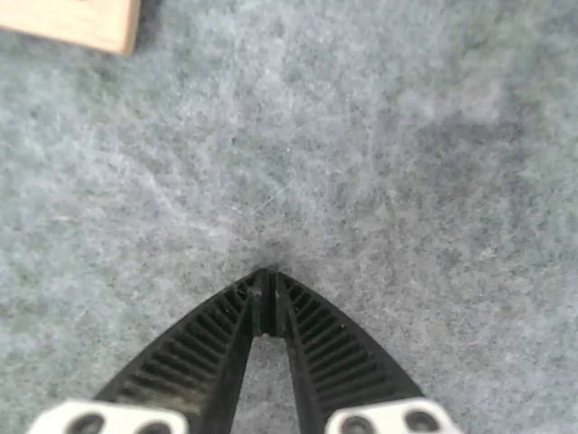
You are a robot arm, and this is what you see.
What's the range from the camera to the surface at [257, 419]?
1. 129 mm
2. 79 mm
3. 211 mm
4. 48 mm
1
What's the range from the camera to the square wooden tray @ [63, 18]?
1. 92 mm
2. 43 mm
1
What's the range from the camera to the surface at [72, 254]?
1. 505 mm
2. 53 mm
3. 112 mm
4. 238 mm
3
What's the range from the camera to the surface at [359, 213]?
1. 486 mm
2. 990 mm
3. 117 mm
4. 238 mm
3
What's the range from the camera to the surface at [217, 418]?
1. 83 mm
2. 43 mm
1
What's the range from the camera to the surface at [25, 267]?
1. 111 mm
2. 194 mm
1
